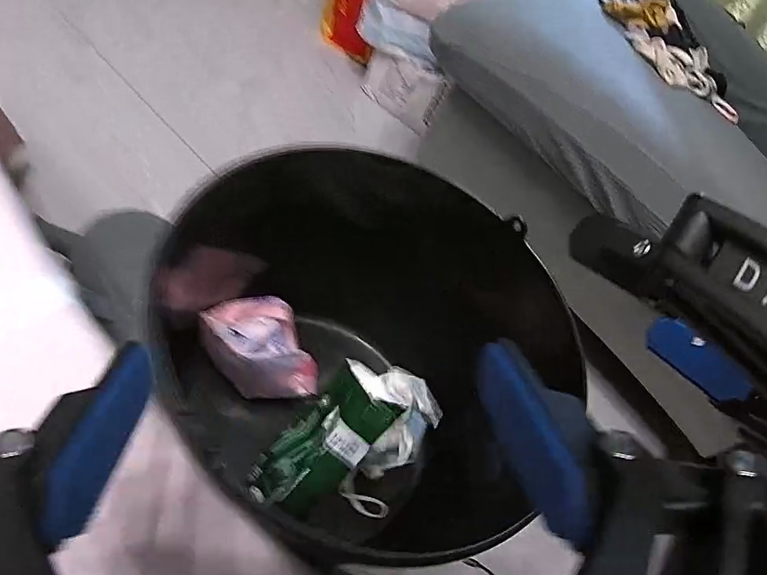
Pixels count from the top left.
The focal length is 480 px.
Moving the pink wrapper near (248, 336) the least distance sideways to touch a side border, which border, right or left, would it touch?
left

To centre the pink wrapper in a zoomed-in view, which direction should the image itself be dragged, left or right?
right

